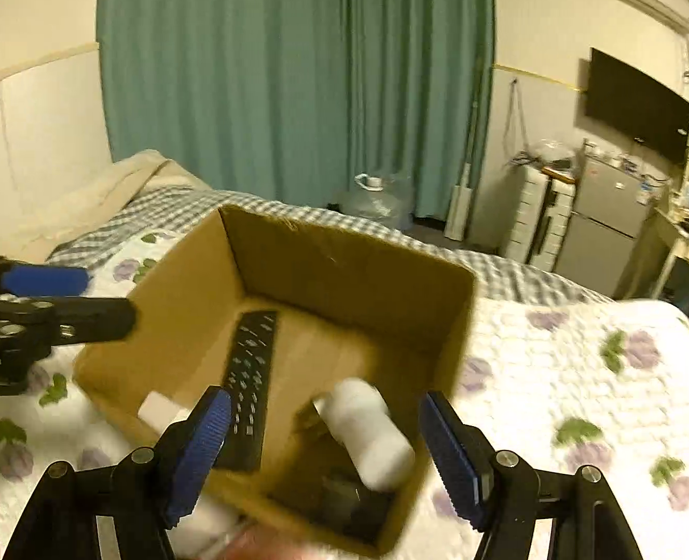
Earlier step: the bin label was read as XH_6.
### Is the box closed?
No, it's open.

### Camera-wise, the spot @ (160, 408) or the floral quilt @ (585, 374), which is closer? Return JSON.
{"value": "spot @ (160, 408)"}

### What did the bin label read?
XH_6

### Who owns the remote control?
I can't tell who owns it from the photo.

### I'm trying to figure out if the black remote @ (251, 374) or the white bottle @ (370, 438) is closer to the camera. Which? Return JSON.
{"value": "white bottle"}

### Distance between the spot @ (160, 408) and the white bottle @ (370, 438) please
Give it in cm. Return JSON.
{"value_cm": 15.0}

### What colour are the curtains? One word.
Green

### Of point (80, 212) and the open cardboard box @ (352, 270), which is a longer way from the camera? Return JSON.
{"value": "point (80, 212)"}

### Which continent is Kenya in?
Africa

